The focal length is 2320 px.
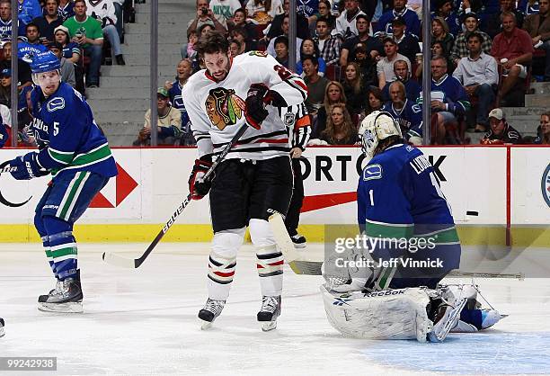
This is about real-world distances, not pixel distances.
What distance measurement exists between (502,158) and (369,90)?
5.89 feet

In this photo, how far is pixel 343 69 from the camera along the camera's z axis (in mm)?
19094

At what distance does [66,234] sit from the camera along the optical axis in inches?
419

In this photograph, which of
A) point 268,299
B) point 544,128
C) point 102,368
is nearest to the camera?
point 102,368

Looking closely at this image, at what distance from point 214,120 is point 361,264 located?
1.29 m

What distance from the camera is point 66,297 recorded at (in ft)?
35.1

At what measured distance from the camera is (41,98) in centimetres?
1074

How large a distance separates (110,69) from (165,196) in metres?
1.48

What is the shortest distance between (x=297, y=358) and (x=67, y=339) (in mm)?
1288

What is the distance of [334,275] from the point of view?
9148mm

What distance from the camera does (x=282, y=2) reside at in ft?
62.1

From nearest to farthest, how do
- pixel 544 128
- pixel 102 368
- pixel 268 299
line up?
1. pixel 102 368
2. pixel 268 299
3. pixel 544 128

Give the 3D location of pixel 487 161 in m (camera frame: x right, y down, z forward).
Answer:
(1.60, -0.20, 17.41)

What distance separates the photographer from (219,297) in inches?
380

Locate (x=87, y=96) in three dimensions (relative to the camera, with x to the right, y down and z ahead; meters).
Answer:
(-1.53, -0.75, 18.92)

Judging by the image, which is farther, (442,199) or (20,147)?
(20,147)

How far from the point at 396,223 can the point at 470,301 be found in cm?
93

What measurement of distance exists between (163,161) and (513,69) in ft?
9.56

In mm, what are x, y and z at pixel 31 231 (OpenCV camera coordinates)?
(-1878, 337, 17891)

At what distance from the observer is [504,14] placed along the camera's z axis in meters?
18.9

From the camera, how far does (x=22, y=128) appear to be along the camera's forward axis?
18.4 m

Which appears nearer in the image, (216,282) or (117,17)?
(216,282)
